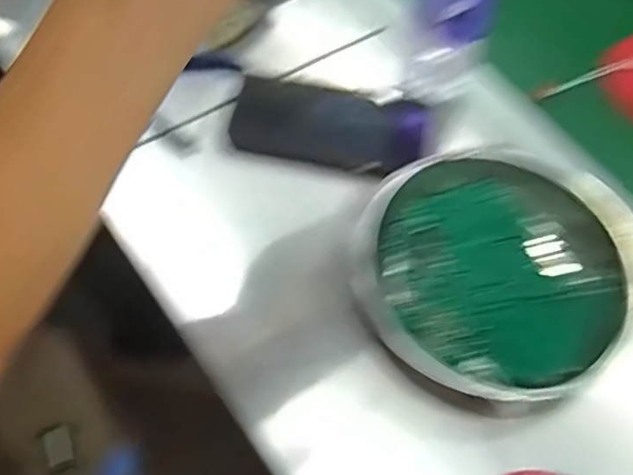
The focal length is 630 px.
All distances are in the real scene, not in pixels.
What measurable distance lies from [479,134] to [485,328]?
200mm

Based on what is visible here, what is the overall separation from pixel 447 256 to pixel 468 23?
176 mm

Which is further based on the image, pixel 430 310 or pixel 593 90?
pixel 593 90

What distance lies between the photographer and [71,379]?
112.4cm

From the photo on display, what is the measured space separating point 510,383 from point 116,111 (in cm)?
27.6

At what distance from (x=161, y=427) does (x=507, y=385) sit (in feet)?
2.81

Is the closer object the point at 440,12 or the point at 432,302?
the point at 432,302

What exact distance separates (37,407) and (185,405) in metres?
0.27

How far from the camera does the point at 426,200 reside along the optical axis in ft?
1.57

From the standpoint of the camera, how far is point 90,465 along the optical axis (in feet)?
3.58

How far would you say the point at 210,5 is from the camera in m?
0.30

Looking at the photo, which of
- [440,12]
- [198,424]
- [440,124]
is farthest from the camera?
[198,424]

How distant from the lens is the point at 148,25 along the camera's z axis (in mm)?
293

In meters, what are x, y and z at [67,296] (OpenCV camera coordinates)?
(-0.452, 0.113, 1.130)

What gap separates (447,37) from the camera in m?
0.50

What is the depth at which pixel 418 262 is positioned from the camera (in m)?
0.46

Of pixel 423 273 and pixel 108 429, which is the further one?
pixel 108 429

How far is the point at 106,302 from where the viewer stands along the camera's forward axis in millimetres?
1143

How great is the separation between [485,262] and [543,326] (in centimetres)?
5.9

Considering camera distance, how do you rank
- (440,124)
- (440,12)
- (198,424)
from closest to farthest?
(440,12) → (440,124) → (198,424)

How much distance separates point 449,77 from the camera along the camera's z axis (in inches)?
21.84

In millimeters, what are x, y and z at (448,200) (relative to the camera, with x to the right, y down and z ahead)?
(97, -25, 480)

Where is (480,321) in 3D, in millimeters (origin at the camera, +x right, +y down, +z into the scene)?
(111, 59, 429)
